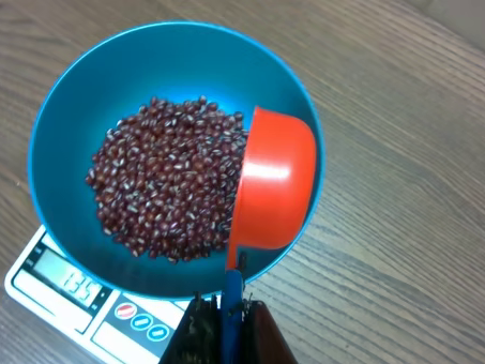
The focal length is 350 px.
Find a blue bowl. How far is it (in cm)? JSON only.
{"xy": [179, 60], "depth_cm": 24.0}
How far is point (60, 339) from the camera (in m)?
0.263
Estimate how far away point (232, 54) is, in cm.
22.8
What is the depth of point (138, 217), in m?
0.233
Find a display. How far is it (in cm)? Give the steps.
Pixel: (52, 267)
Edges: (40, 258), (95, 297)
Span in pixels = √((95 − 40)² + (297 − 258)²) = 67 px
Actual span ≈ 5.1 cm
Depth = focal length × actual span ÷ span in pixels = 350 × 5.1 ÷ 67 = 26.6 cm
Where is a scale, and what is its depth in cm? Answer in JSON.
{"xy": [121, 324], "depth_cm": 25.3}
